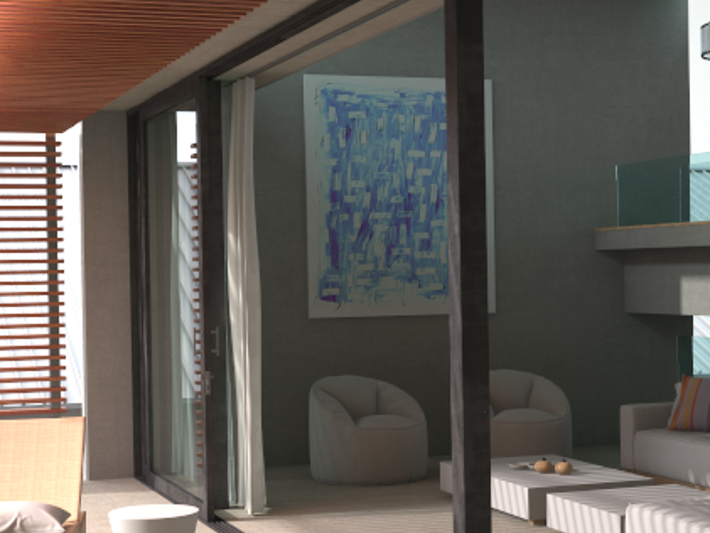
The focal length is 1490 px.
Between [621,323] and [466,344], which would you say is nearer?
[466,344]

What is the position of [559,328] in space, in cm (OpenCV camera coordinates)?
(183, 55, 1335)

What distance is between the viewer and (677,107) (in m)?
13.8

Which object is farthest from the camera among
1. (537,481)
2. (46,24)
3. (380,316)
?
(380,316)

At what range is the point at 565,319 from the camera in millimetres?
13374

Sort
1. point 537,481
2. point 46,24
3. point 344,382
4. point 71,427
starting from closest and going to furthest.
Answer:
point 46,24, point 71,427, point 537,481, point 344,382

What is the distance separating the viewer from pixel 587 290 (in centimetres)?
1344

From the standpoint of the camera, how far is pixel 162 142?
10.9 m

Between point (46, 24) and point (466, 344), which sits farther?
point (46, 24)

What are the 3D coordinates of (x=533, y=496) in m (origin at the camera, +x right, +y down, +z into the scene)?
(1.12, 1.44, 9.28)

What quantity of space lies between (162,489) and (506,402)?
9.45ft

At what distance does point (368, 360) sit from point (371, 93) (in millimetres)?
2278

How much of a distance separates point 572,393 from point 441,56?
323cm

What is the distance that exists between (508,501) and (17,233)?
405 inches

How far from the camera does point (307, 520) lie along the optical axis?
9.72 meters

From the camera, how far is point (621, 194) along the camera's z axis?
13.4m

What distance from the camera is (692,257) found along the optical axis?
1249 centimetres

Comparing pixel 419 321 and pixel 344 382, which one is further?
pixel 419 321

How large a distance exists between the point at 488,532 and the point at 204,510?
399 cm

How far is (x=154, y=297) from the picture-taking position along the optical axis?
37.1 feet

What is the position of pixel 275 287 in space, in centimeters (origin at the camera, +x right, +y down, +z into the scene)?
(-66, 18, 1248)

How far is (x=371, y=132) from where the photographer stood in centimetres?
1274

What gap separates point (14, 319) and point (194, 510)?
8859 mm
